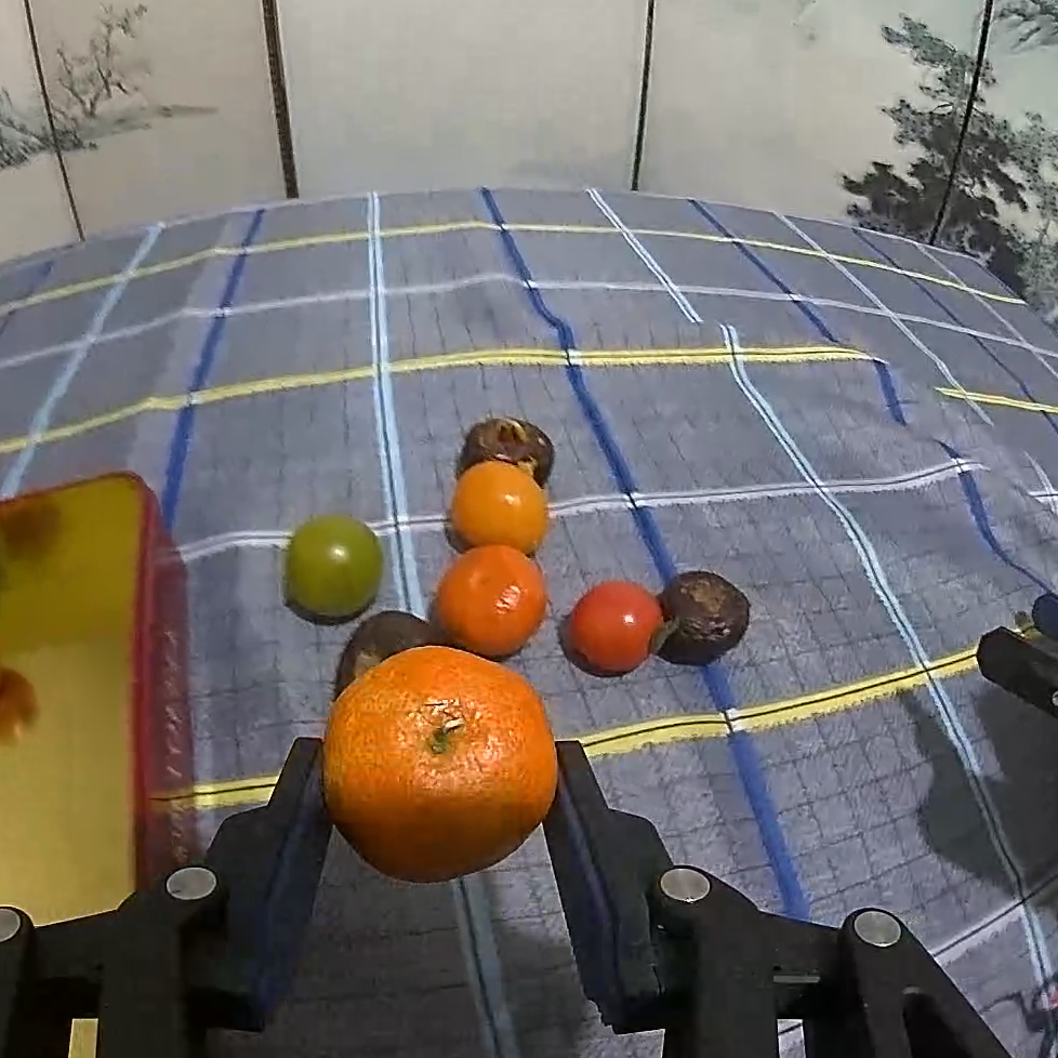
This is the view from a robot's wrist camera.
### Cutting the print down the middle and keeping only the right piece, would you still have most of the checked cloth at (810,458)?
yes

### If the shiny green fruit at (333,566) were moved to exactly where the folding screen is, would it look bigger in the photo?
no

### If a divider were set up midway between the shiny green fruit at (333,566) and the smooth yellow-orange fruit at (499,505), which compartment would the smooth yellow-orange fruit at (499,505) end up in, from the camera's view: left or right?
right

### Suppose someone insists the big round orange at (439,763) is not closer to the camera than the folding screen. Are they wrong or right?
wrong

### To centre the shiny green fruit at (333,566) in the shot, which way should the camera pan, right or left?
left

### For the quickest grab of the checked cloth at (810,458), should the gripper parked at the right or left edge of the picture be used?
right

